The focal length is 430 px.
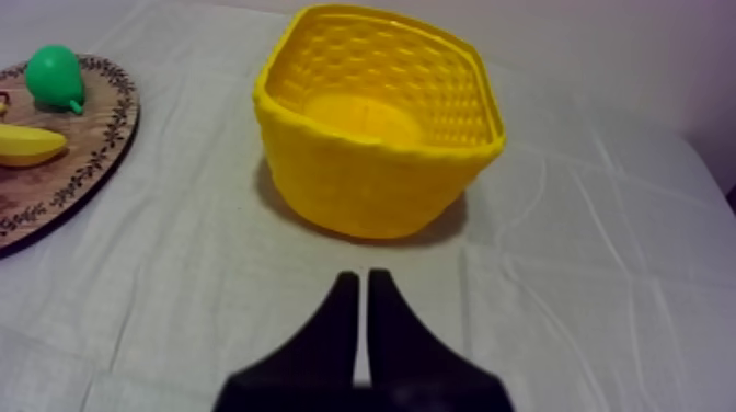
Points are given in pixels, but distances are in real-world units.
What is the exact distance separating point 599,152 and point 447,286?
1.132 ft

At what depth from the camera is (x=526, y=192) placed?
0.422m

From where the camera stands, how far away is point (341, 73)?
0.431 meters

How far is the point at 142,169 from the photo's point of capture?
0.325 metres

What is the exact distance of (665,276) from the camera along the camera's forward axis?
38.9 centimetres

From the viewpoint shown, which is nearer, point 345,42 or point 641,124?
point 345,42

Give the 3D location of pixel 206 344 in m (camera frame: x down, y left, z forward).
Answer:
(0.087, 0.111, 0.245)

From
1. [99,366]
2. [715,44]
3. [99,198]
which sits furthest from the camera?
[715,44]

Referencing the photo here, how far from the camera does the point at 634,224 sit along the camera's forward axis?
1.431 feet

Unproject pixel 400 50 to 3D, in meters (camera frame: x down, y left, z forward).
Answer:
(-0.161, -0.020, 0.417)

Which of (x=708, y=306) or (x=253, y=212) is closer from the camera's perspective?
(x=253, y=212)

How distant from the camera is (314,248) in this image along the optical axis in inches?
12.47

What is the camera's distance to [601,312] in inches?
13.24

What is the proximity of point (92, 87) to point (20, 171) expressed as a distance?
0.131 m

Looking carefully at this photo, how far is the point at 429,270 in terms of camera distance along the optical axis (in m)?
0.328

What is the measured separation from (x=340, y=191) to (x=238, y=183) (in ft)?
0.358

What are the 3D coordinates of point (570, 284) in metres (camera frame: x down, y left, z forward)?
(0.069, -0.170, 0.351)

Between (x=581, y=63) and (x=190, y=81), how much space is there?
22.73 inches

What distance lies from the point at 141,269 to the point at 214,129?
16.2cm

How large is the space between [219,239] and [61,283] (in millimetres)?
128

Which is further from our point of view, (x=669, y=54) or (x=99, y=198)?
(x=669, y=54)

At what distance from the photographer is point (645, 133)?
0.618 metres

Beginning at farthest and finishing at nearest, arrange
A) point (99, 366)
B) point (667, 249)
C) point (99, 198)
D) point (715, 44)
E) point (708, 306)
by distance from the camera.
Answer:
point (715, 44) → point (667, 249) → point (708, 306) → point (99, 198) → point (99, 366)
